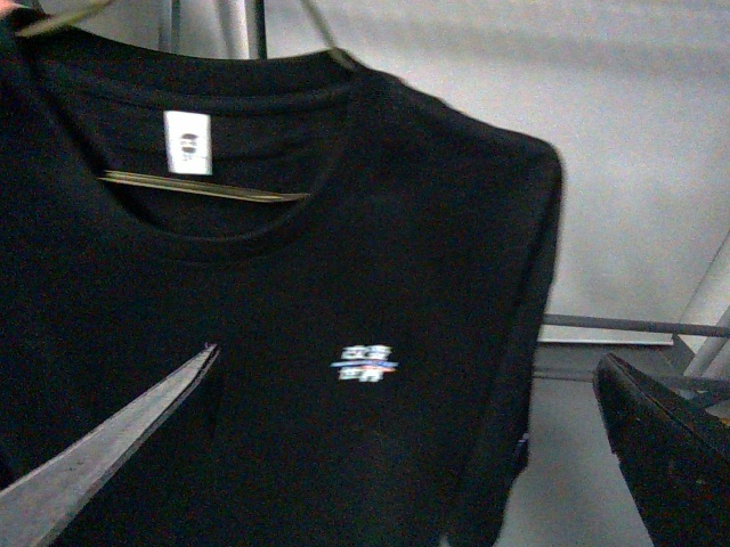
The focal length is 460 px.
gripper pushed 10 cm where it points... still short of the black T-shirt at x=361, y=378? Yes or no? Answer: Yes.
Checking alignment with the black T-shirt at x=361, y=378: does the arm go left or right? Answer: left
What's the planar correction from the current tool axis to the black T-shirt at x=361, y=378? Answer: 1.2 cm left, 14.9 cm down.
